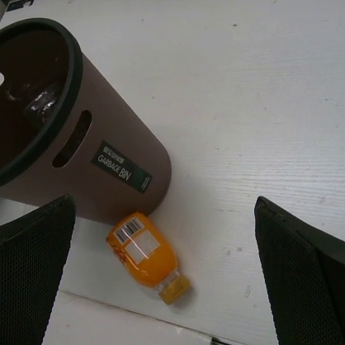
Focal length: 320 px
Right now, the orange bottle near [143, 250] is 27 cm from the gripper tips.
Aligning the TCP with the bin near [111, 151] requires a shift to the left.
